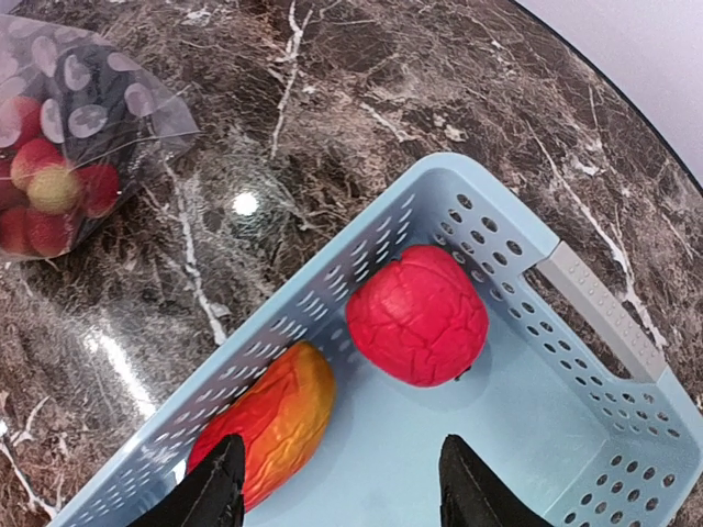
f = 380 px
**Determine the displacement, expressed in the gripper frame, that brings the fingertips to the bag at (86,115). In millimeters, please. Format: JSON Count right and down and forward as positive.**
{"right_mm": -154, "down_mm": -91, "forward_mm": 136}

